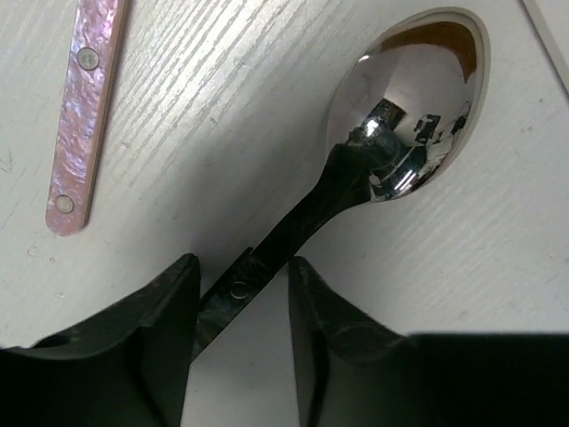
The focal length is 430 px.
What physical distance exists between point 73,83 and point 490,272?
152 millimetres

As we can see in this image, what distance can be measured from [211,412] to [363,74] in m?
0.138

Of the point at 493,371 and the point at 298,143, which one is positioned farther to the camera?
the point at 298,143

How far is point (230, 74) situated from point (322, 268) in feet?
0.236

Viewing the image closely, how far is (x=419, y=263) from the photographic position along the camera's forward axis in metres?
0.152

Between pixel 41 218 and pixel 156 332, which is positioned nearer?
pixel 156 332

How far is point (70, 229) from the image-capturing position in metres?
0.136

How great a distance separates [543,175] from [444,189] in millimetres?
33

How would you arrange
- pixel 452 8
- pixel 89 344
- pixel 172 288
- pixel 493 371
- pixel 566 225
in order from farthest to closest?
1. pixel 566 225
2. pixel 452 8
3. pixel 172 288
4. pixel 89 344
5. pixel 493 371

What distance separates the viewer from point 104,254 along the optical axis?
0.475ft

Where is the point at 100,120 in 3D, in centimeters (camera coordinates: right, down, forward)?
(-5.7, -2.9, 12.8)

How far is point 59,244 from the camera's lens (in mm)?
144

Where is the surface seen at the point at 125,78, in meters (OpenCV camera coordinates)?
(-0.049, -0.042, 0.129)

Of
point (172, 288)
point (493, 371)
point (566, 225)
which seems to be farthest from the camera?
point (566, 225)

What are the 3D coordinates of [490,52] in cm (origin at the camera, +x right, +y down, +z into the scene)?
(6.2, -4.8, 13.1)

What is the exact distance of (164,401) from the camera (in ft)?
0.308

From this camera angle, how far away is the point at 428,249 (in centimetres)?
15.1

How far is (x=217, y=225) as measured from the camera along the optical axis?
0.144 meters

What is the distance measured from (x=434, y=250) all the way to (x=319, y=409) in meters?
0.094

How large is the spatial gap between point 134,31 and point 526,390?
0.131 meters

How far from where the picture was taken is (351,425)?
59 millimetres

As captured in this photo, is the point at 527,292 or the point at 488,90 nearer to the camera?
the point at 488,90

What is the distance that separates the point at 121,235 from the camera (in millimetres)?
143
